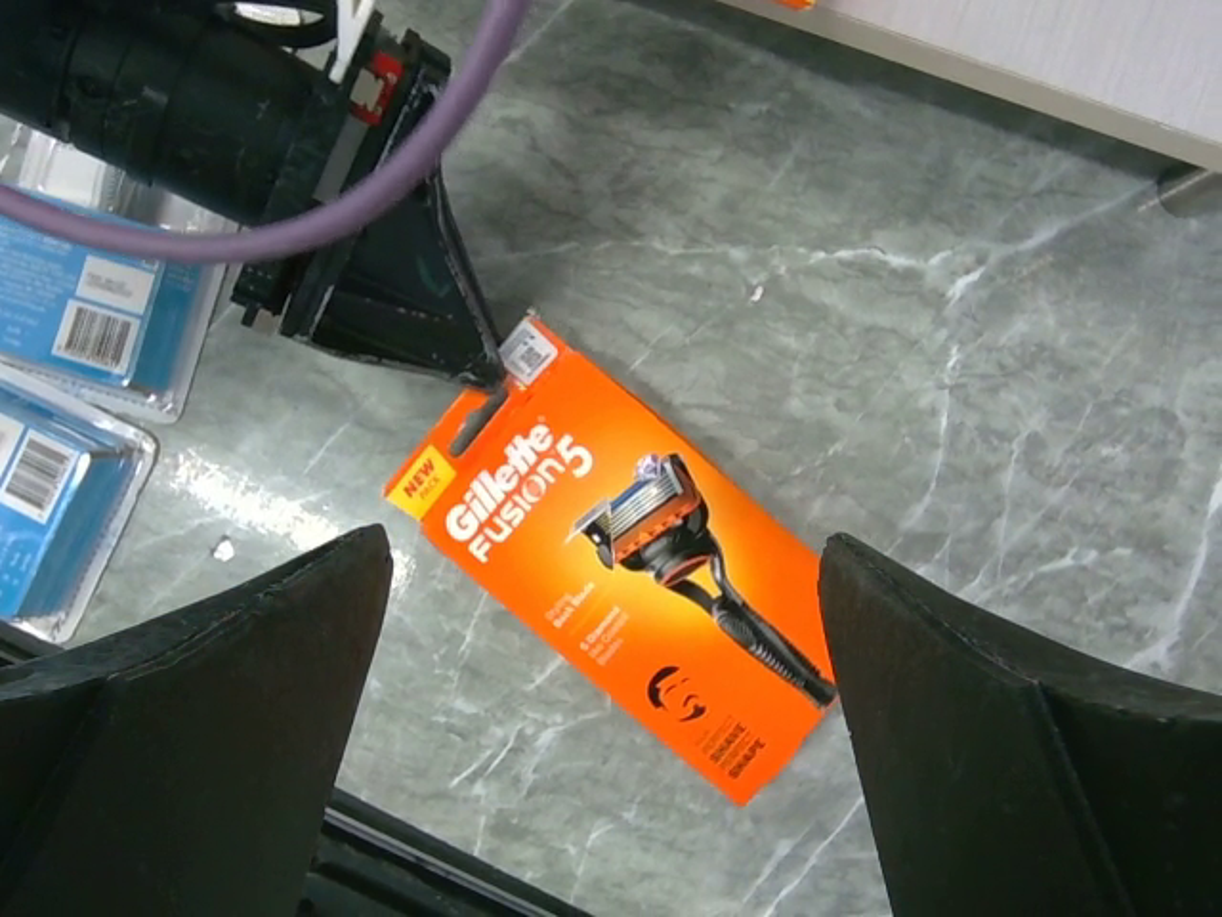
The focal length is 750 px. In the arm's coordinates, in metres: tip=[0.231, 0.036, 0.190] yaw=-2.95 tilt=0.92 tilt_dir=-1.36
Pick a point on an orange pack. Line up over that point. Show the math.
Orange pack: pixel (575, 507)
Where the gripper would land: (627, 515)
Offset right in the picture ≈ -0.021 m
Offset up in the picture ≈ 0.003 m
Picture right, in the arm's axes = (cos(yaw), sin(yaw)) = (cos(-2.95), sin(-2.95)) = (-0.982, -0.190)
Picture up, in the arm's axes = (-sin(yaw), cos(yaw)) = (0.190, -0.982)
Move = offset right × picture right + offset up × picture up = -0.021 × (-0.982, -0.190) + 0.003 × (0.190, -0.982) = (0.021, 0.001) m
Target = tip + move = (0.231, 0.036) + (0.021, 0.001) = (0.252, 0.037) m
Length of the move = √(0.021² + 0.001²) = 0.021 m
Lined up to begin with (within 0.02 m)? 0.021 ≥ 0.02, so no
